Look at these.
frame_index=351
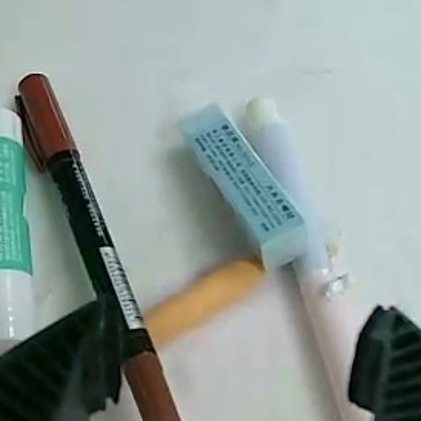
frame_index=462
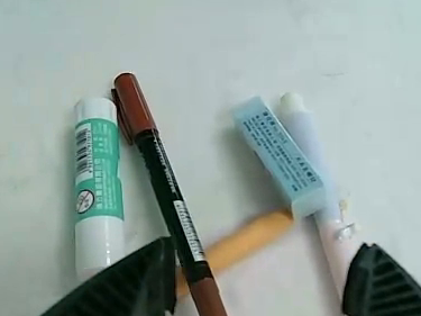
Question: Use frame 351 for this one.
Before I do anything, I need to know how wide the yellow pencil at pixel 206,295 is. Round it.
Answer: About 1 centimetre across.

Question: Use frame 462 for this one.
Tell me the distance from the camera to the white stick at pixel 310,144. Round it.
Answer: Depth: 21 centimetres.

